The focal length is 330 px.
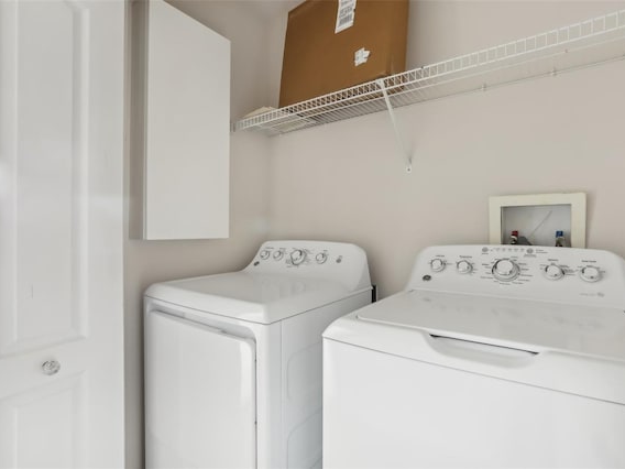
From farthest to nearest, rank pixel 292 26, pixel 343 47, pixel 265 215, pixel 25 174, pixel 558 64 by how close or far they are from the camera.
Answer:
pixel 265 215
pixel 292 26
pixel 343 47
pixel 558 64
pixel 25 174

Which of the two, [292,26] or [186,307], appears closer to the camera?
[186,307]

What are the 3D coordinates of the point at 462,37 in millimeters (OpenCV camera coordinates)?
(622, -811, 1339)

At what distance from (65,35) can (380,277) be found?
144cm

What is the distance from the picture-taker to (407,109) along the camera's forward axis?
148cm

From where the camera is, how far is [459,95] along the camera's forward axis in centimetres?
135

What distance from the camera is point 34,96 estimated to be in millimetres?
938

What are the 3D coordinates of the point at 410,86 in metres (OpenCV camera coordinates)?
(0.41, -0.62, 1.36)

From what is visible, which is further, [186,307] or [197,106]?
[197,106]

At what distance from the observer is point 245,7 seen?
6.04ft

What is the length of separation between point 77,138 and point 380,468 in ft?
4.10

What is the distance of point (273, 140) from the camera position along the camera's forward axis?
6.50 ft

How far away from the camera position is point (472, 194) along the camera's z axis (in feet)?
4.33

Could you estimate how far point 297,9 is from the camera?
5.40 feet

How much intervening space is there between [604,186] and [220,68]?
63.7 inches

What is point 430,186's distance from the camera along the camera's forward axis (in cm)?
142

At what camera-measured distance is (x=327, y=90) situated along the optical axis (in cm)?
143

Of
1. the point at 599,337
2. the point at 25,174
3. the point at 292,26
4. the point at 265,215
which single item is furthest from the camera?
the point at 265,215

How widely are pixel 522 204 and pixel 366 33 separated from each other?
91 centimetres

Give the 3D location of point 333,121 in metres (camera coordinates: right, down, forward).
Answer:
(0.11, -0.59, 1.71)

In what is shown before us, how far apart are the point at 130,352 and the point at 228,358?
0.60 m

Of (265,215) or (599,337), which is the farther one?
(265,215)

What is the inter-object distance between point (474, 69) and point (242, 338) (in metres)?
1.31
